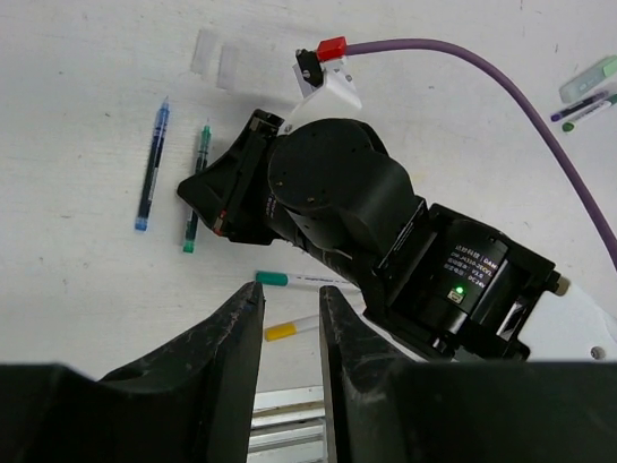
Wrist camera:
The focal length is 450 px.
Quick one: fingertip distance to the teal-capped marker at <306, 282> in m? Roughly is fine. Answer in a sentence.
Right now, the teal-capped marker at <306, 282> is 0.31 metres from the gripper tips.

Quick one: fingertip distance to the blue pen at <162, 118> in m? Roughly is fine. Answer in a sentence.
Right now, the blue pen at <162, 118> is 0.31 metres from the gripper tips.

